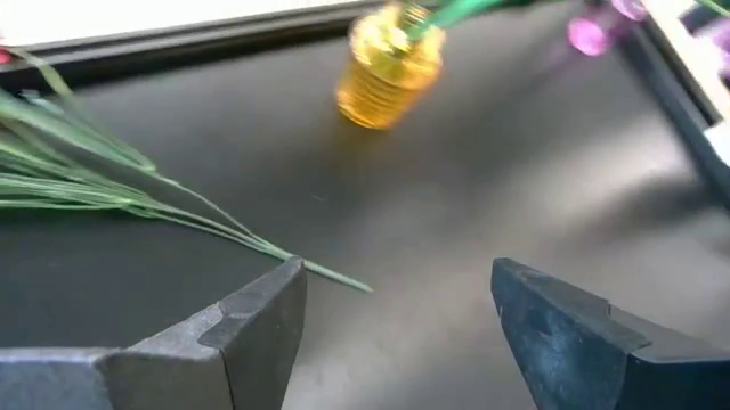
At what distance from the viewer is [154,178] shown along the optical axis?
10.79 inches

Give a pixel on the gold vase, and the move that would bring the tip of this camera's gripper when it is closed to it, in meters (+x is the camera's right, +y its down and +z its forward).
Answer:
(388, 78), offset (0.006, -0.121, 0.179)

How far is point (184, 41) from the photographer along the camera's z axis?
0.303 meters

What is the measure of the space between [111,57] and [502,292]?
0.324m

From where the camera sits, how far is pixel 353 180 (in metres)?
0.328

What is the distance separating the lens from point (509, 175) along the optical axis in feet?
1.285

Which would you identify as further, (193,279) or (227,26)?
(227,26)

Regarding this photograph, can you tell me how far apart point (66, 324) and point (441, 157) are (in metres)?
0.323

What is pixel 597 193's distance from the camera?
0.430 metres

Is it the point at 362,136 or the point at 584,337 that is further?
the point at 362,136

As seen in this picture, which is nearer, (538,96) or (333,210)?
(333,210)

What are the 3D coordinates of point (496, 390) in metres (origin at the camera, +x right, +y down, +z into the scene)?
(0.109, 0.154, 0.311)

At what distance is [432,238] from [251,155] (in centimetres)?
17.4

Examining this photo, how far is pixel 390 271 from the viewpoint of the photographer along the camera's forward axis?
313mm

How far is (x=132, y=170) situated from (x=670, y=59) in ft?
2.385

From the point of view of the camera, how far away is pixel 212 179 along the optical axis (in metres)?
0.288

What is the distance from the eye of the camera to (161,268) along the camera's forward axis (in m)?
0.257

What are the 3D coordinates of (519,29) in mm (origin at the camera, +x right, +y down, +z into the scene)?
(198, -235, 479)
